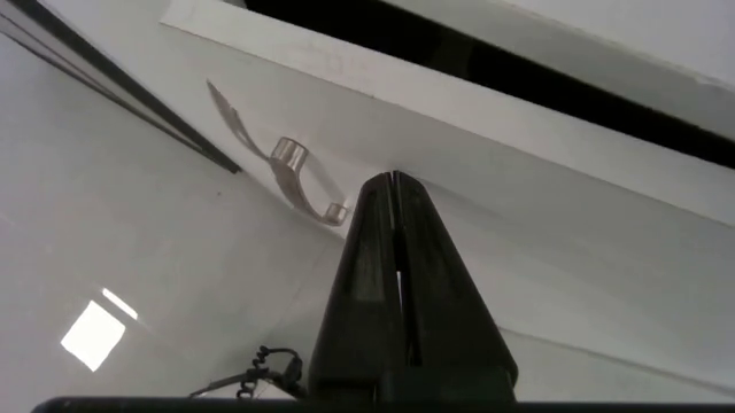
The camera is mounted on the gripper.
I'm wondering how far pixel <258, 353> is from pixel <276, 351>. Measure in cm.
3.6 cm

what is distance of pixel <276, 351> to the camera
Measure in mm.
792 mm

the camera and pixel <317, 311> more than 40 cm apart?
yes

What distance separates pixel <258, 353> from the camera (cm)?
78.9 cm

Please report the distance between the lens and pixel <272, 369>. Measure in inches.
31.5 in

